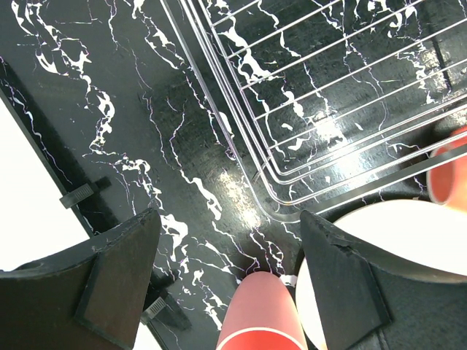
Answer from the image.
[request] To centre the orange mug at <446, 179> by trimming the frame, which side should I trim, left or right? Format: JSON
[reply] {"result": "left"}
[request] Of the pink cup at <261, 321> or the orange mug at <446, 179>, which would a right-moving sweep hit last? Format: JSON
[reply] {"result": "the orange mug"}
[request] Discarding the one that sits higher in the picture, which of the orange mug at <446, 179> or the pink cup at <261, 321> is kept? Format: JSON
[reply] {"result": "the pink cup"}
